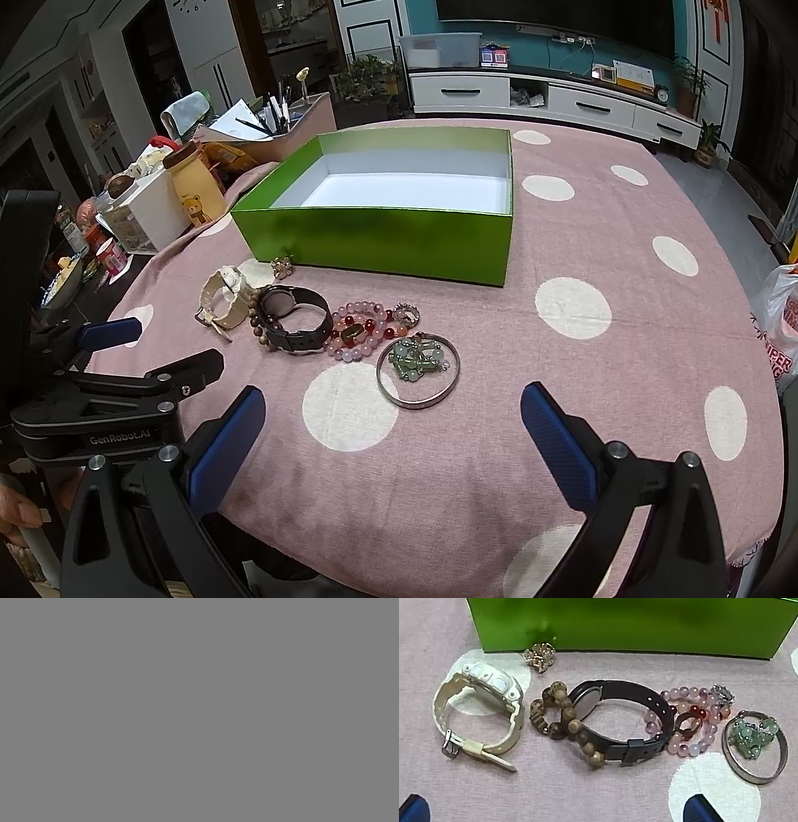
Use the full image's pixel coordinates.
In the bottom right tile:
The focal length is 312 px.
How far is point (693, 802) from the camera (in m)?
0.102
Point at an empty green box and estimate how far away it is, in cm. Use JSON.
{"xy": [631, 617], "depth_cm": 22.2}
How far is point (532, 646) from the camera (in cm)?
25.3
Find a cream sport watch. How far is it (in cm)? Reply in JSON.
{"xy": [480, 711], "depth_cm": 22.9}
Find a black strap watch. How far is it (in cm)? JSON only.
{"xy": [624, 716], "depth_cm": 22.2}
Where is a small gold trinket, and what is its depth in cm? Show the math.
Pixel: (539, 656)
Edge pixels: (529, 666), (551, 645)
Size in pixels = sqrt((551 - 529)^2 + (666 - 645)^2) = 30 px
Physical size ≈ 2.4 cm
Depth = focal length * physical size / size in pixels = 312 * 2.4 / 30 = 25.0 cm
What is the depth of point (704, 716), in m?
0.210
